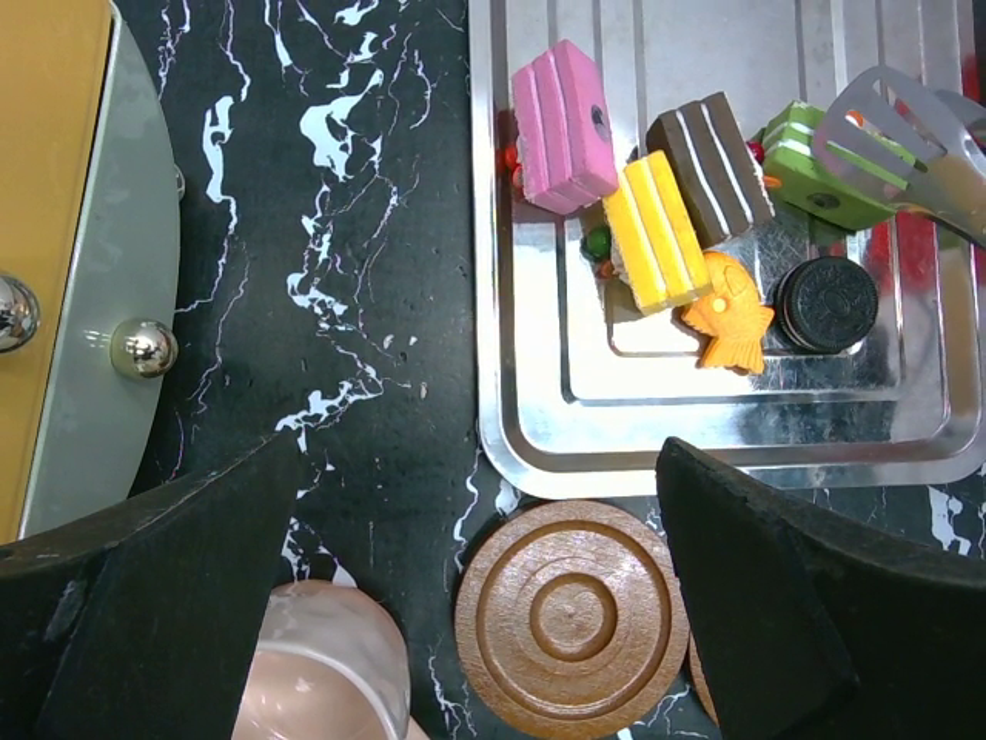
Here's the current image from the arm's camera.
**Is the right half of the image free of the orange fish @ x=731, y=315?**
no

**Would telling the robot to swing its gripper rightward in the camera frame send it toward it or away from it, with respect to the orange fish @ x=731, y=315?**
toward it

